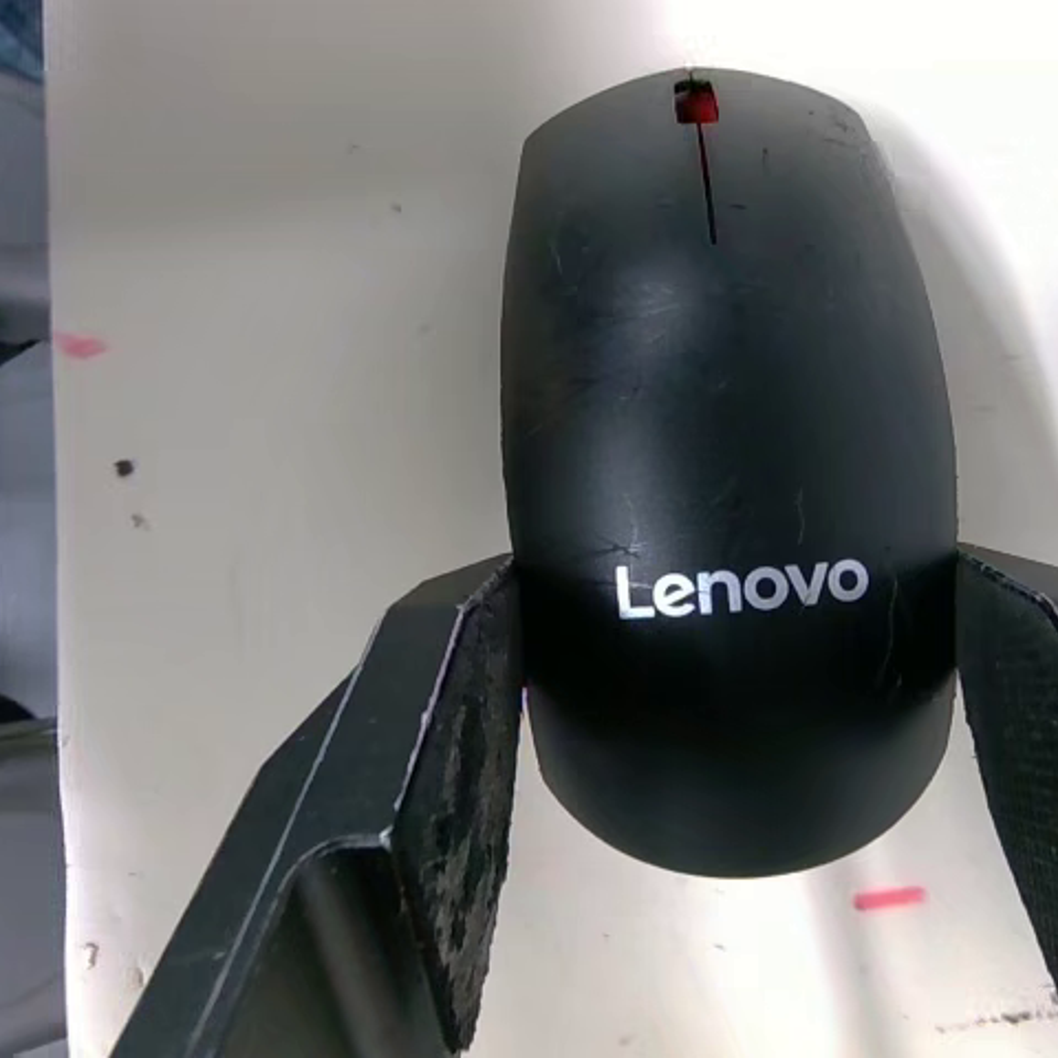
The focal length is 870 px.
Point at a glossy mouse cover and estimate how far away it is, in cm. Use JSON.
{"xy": [728, 419], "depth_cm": 8.9}
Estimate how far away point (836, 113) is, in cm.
11.7
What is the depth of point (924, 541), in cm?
9.2
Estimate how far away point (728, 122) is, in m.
0.107
